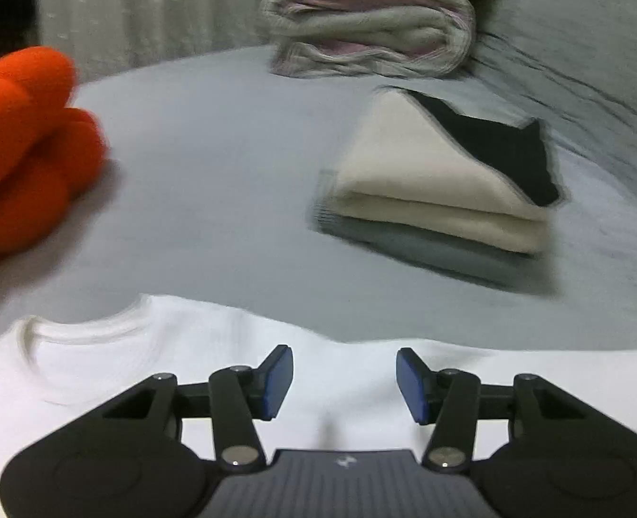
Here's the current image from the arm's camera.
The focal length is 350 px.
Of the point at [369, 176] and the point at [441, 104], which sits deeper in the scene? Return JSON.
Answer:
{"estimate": "point at [441, 104]"}
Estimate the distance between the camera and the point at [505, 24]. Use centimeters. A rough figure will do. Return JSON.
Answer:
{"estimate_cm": 64}
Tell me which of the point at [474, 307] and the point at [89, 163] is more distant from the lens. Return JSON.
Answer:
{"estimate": "point at [89, 163]"}
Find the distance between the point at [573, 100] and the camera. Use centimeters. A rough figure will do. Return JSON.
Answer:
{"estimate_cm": 50}
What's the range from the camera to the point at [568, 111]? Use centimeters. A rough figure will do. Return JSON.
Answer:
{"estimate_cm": 50}
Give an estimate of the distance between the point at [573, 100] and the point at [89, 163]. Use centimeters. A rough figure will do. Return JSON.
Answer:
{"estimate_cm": 82}
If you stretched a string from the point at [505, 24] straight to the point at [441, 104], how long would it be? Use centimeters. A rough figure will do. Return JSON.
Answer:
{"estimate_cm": 62}
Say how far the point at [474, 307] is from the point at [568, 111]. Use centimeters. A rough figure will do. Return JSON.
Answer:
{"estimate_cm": 53}
